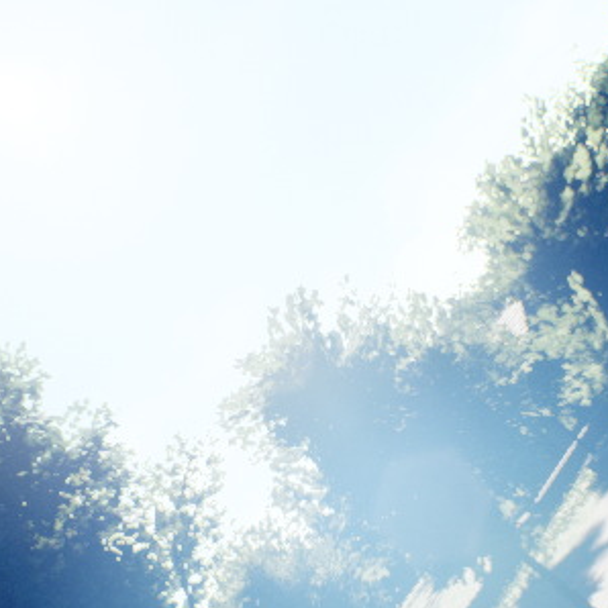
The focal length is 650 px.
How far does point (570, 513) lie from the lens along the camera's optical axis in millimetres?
22422

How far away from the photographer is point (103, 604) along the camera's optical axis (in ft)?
101

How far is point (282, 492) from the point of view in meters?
13.1

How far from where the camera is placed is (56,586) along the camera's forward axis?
3349 cm

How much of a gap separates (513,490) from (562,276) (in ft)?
13.9

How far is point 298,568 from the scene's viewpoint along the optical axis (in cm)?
1880

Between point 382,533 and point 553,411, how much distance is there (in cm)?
1761

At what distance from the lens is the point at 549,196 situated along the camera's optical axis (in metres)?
8.71

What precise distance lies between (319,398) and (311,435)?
2.48 ft

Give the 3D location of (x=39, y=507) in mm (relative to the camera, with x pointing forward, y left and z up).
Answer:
(38277, 15667, -12358)

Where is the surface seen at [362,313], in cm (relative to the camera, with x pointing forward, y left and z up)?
(1393, -127, -32)

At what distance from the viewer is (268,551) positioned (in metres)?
18.8

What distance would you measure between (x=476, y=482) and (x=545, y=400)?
16226mm

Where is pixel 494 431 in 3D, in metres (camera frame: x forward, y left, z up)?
(11.57, -3.52, -2.40)

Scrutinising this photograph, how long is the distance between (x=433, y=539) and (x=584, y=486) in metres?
15.8

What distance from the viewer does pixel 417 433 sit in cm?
1197

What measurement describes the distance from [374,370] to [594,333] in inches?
248

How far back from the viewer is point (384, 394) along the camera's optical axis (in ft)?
43.0
